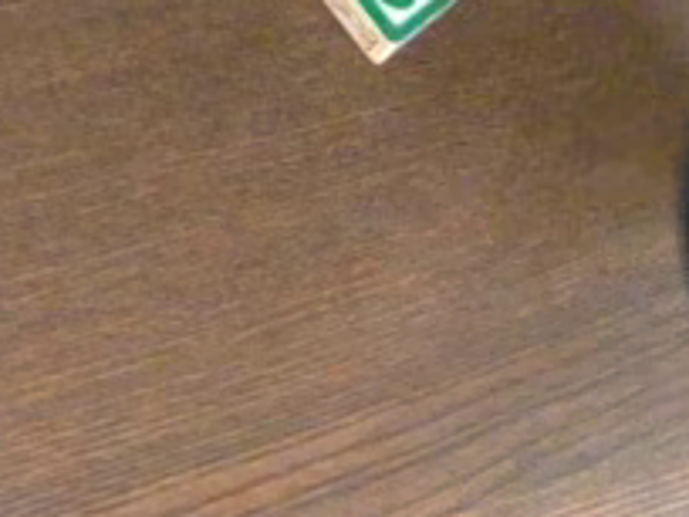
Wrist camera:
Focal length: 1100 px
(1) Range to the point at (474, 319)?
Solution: Roughly 0.319 meters
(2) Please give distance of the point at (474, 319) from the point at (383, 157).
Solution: Roughly 0.054 meters
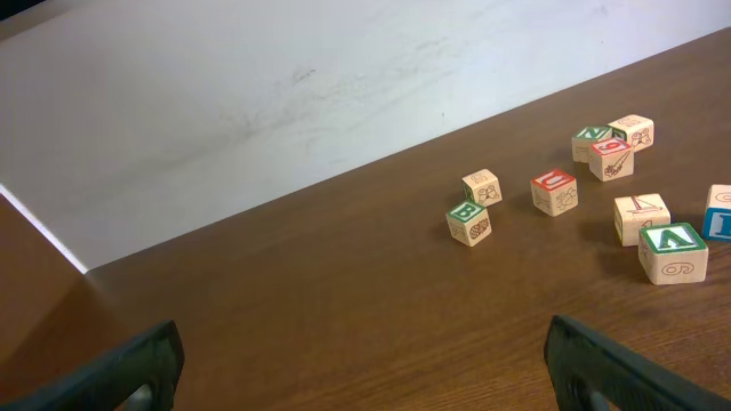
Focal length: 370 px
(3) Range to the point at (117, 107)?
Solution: Roughly 0.555 meters
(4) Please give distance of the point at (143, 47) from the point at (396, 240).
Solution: Roughly 0.448 meters
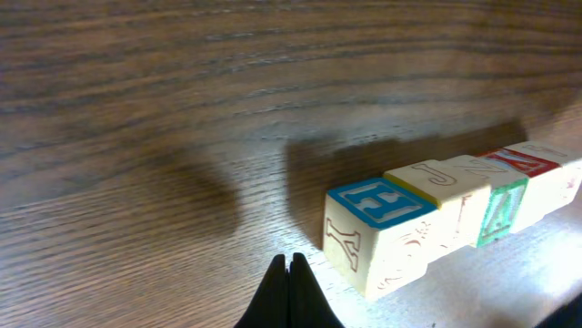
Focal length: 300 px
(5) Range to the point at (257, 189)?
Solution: Roughly 0.103 meters
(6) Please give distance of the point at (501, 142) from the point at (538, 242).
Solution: Roughly 0.155 meters
